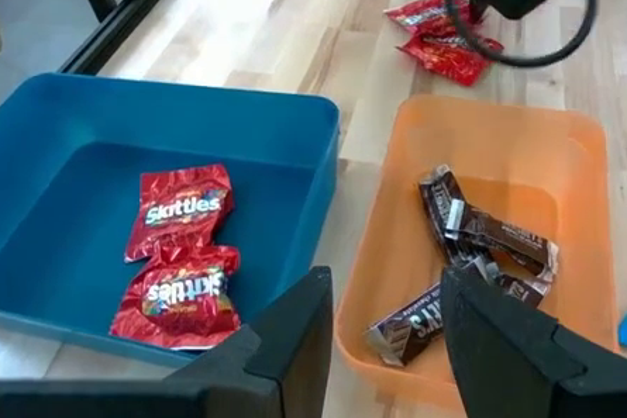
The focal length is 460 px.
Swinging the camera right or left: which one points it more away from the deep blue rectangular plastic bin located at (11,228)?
right

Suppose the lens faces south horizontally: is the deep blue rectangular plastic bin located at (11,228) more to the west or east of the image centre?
east

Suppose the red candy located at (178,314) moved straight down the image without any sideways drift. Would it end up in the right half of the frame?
no

